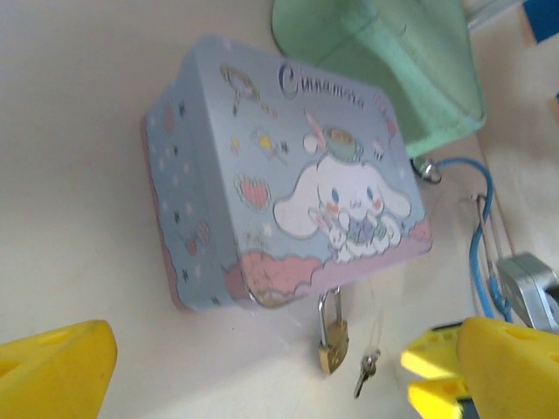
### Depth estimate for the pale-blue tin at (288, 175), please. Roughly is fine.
0.17 meters

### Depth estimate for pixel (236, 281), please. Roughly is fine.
0.14 meters

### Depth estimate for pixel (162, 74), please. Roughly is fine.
0.23 meters

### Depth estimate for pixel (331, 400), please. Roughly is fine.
0.24 meters

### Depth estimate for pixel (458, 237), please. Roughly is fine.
0.47 meters

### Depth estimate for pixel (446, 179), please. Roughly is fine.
0.50 meters

